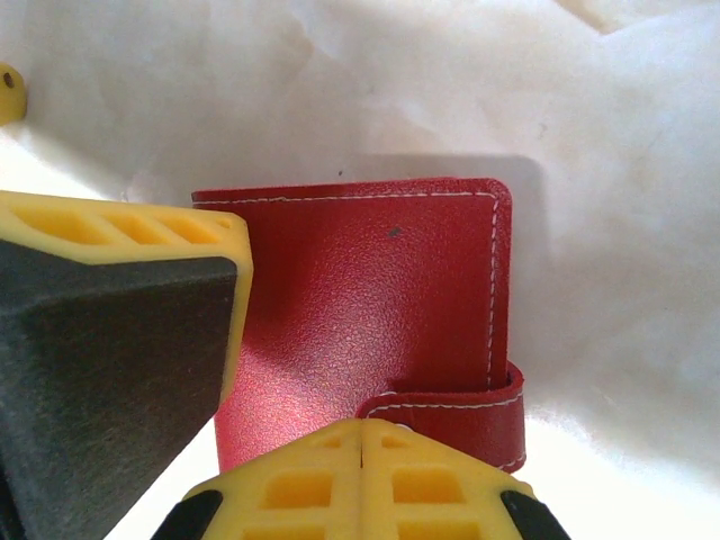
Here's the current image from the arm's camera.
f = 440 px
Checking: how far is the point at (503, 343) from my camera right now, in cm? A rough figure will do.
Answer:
Roughly 9 cm.
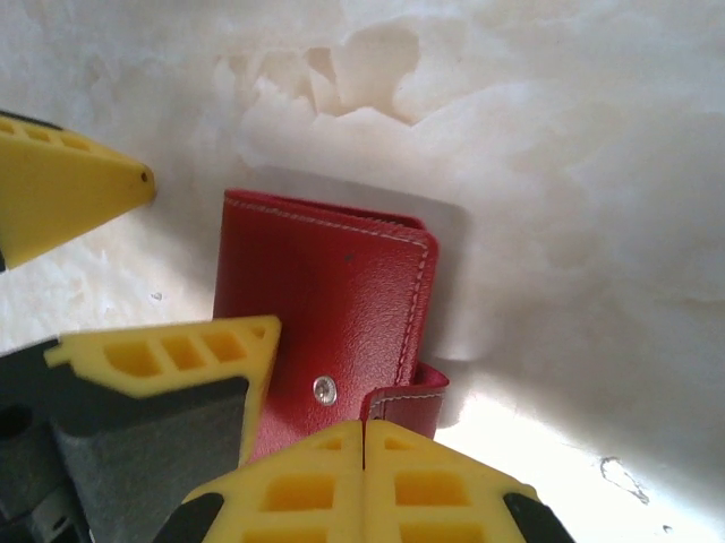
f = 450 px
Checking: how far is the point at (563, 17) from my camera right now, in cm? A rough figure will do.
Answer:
Roughly 10 cm.
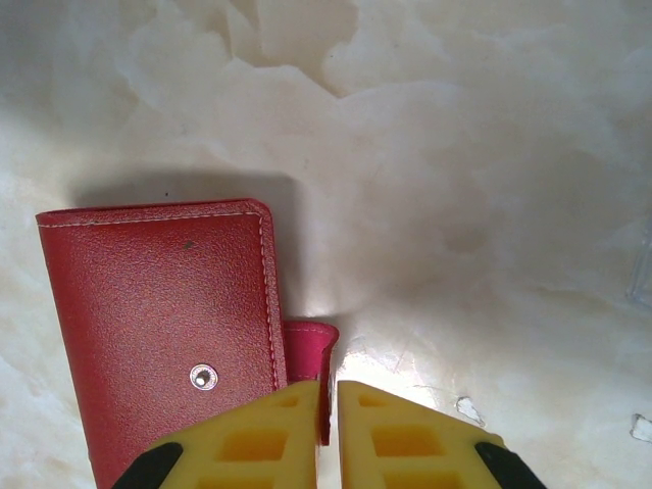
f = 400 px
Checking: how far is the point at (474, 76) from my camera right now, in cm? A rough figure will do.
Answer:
Roughly 11 cm.
